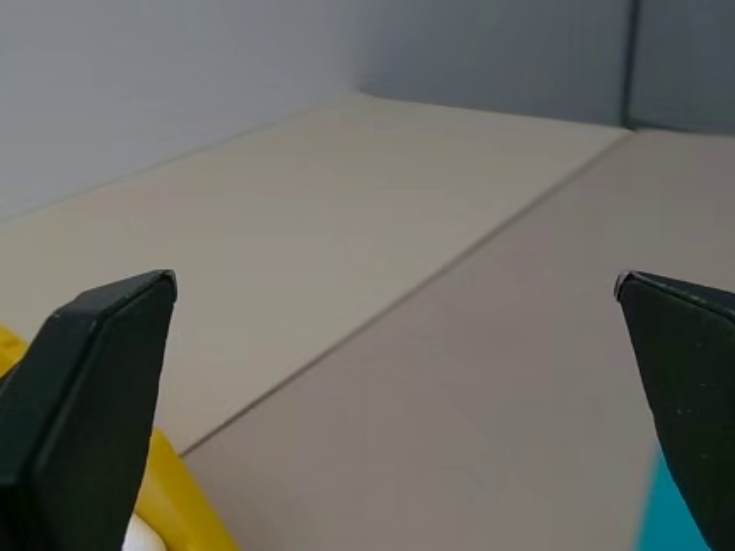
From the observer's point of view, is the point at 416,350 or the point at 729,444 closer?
the point at 729,444

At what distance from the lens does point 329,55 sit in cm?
82.0

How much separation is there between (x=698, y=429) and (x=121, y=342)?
7.1cm

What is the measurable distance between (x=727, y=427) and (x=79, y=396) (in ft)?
0.23

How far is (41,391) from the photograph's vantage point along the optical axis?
0.07m

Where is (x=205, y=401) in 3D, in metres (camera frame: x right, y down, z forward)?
(-0.086, 0.067, 0.354)

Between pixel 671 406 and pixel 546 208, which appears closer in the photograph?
pixel 671 406

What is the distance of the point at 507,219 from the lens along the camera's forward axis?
54.7 centimetres

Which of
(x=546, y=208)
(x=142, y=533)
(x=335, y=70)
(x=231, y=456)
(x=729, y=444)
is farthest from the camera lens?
(x=335, y=70)

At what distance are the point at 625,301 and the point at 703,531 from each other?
0.113ft

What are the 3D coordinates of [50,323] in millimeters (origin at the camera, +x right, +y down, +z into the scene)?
(-36, 5, 75)

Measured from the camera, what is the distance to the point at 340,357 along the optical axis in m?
0.39

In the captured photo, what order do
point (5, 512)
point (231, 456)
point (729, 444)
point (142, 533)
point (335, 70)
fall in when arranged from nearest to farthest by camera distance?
point (5, 512) < point (729, 444) < point (142, 533) < point (231, 456) < point (335, 70)

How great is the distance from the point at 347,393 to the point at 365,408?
0.02 m

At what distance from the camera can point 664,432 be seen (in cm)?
9.3

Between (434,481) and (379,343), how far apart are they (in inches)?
4.53

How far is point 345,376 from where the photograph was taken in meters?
0.37

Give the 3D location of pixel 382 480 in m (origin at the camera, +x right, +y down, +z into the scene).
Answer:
(0.006, 0.090, 0.299)

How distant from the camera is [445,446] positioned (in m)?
0.32

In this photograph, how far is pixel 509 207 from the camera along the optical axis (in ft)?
1.86

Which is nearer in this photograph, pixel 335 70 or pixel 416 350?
pixel 416 350

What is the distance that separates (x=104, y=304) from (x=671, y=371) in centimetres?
7.3

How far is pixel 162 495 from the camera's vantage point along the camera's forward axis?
0.695 ft
